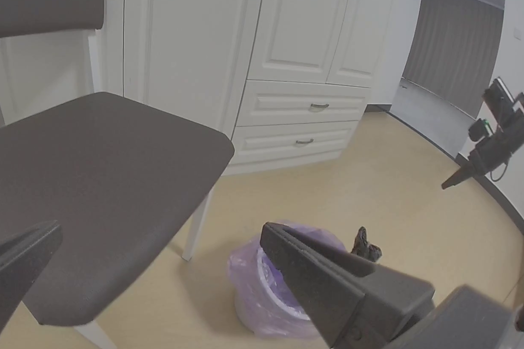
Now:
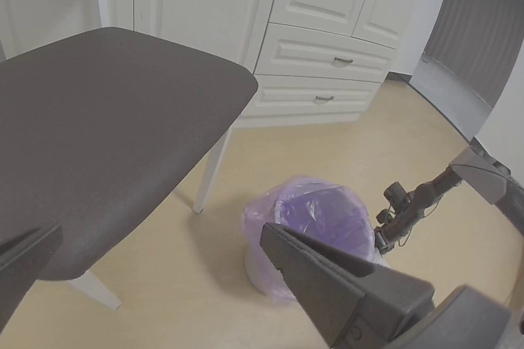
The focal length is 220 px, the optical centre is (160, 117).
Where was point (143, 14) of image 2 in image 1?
[132, 78]
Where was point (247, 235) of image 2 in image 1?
[234, 280]
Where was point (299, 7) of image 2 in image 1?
[274, 62]
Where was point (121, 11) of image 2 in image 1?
[111, 76]
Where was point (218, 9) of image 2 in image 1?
[200, 71]
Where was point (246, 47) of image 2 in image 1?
[227, 104]
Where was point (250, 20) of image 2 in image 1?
[230, 79]
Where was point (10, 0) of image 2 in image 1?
[10, 60]
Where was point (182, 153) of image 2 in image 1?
[168, 221]
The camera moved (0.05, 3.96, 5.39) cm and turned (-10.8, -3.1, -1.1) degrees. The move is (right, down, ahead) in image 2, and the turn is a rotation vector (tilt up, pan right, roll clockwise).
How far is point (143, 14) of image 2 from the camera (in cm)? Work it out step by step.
Same point in image 1: (132, 78)
Lens distortion: too large to triangulate
Depth: about 55.9 cm
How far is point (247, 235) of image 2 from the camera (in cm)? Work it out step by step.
Same point in image 1: (234, 280)
Lens distortion: too large to triangulate
Depth: about 37.1 cm
